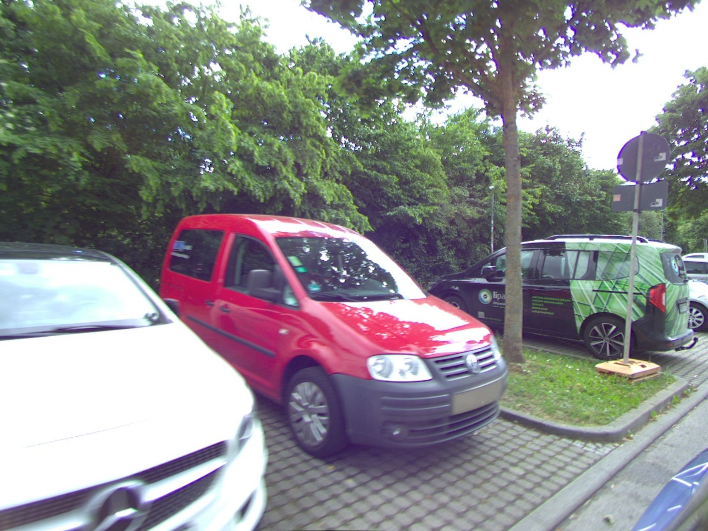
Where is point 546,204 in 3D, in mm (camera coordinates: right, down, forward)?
(8412, -2588, 19646)

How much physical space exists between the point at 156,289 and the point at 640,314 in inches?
255

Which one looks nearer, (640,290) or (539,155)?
(640,290)

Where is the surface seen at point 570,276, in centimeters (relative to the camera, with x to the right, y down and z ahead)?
(339, 16, 707)

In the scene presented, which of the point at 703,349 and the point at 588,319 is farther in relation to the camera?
the point at 703,349

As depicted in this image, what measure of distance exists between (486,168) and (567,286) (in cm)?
1428

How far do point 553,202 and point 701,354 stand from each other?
13439mm

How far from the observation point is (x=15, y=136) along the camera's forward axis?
7.69 meters

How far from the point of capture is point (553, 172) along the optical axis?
2013 centimetres

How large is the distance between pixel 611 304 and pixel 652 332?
0.61 m

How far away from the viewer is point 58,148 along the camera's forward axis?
8133 millimetres

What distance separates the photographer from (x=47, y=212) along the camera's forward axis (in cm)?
899

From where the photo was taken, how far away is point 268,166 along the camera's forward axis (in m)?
10.0

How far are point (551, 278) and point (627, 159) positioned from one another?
2.17 meters

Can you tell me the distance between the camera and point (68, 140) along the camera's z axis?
8361mm

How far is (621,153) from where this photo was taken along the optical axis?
5.77 meters

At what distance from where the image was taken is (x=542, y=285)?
7308mm

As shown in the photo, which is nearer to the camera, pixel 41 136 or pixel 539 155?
pixel 41 136

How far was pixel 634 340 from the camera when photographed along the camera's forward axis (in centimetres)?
652

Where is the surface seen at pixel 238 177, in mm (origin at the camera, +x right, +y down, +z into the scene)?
(-2505, -1837, 9357)

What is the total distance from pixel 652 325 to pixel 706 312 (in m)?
4.93

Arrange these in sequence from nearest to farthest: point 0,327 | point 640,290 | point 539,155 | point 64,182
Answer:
point 0,327 → point 640,290 → point 64,182 → point 539,155

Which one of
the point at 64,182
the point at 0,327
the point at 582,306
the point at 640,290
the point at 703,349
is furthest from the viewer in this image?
the point at 64,182
